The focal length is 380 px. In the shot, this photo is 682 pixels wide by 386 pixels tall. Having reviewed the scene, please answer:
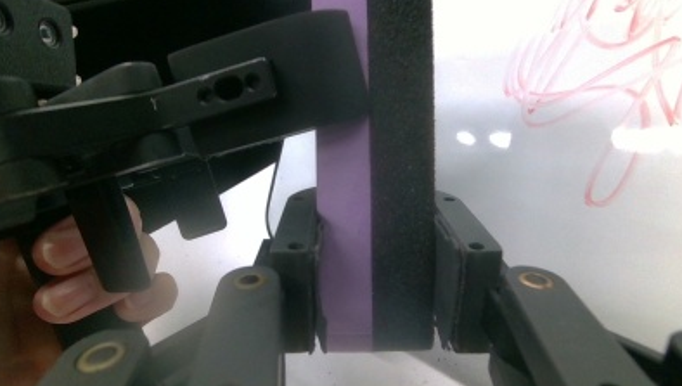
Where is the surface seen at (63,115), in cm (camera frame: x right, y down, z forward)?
(-5.0, -1.4, 6.7)

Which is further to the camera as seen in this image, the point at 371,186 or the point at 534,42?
the point at 534,42

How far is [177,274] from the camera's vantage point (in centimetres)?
32.5

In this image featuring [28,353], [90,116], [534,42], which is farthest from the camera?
[534,42]

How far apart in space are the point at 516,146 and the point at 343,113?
104 millimetres

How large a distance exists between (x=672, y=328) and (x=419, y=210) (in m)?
0.096

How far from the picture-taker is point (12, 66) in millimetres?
120

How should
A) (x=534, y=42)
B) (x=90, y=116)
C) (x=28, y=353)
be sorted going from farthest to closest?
(x=534, y=42) > (x=28, y=353) > (x=90, y=116)

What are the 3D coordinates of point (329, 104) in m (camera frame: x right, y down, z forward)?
(-0.002, -0.019, 0.081)

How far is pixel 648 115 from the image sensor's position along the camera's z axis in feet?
0.418

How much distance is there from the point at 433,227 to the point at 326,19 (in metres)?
0.049

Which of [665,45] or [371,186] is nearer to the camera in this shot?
[371,186]

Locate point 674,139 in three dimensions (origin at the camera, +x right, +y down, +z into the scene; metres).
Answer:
(0.107, -0.017, 0.121)

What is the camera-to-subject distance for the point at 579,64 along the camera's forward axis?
14.6 cm

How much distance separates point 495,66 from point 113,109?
15.7 cm

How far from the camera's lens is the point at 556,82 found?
151 millimetres

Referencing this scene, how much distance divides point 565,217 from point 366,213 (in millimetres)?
98

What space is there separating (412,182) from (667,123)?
0.337 feet

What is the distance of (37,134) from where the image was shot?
65 millimetres

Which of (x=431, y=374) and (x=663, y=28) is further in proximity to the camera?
(x=431, y=374)

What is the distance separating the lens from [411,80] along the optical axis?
79 mm

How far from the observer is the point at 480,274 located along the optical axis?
0.234 feet

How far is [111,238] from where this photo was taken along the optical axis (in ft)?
0.305
